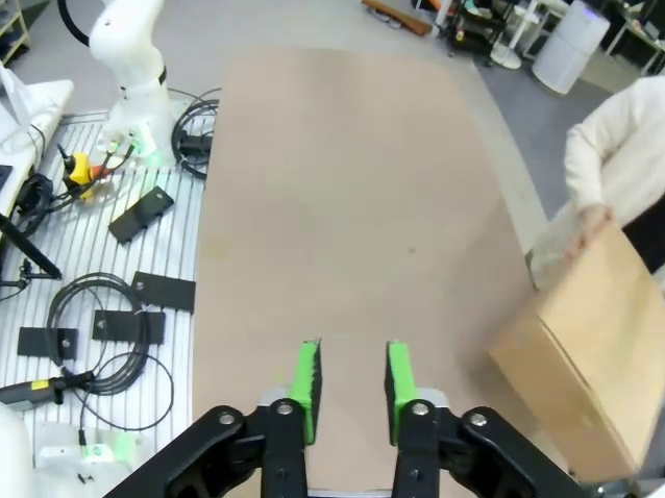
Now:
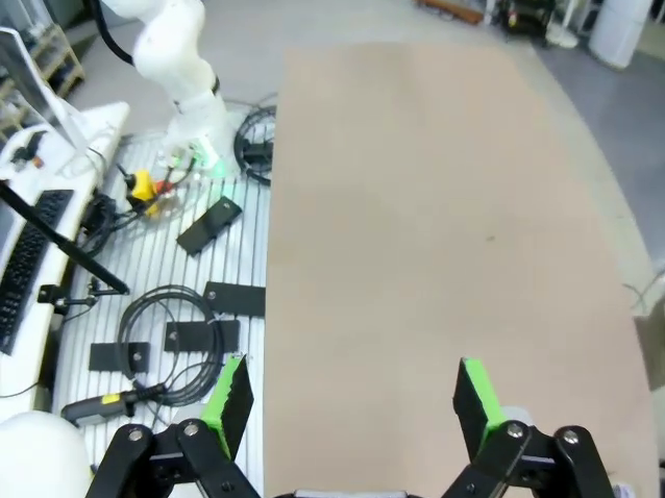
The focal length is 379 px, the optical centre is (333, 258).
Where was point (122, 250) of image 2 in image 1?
[55, 233]
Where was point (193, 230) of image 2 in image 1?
[124, 218]
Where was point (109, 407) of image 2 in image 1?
[39, 393]
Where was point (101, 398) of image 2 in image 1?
[30, 384]
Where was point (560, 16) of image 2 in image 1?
[508, 37]
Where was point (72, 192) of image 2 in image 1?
[11, 168]
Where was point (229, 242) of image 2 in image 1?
[159, 233]
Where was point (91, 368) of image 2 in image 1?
[19, 352]
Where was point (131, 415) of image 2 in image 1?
[60, 402]
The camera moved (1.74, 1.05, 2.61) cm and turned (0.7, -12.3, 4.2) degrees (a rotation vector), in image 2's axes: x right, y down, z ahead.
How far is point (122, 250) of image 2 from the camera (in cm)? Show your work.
In image 1: (55, 233)
Lens distortion: too large to triangulate
Depth ≈ 78.4 cm
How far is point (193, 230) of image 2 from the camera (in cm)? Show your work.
In image 1: (124, 218)
Lens distortion: too large to triangulate
Depth ≈ 77.4 cm
